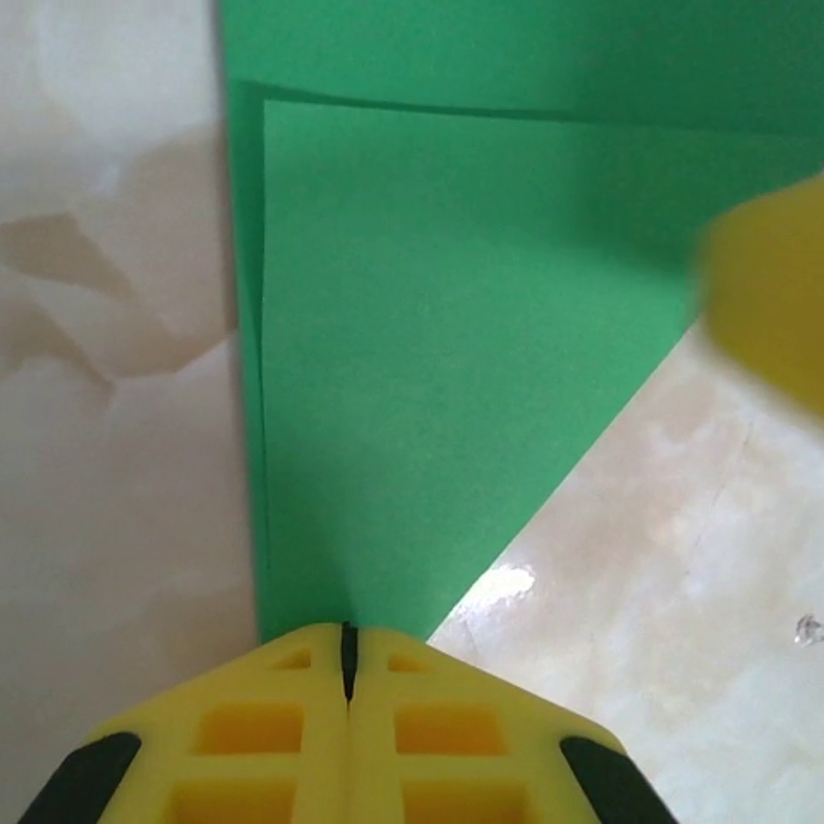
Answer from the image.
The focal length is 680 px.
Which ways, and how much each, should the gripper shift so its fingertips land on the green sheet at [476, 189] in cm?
Travel 1.7 centimetres right, 6.0 centimetres up and 2.6 centimetres forward.
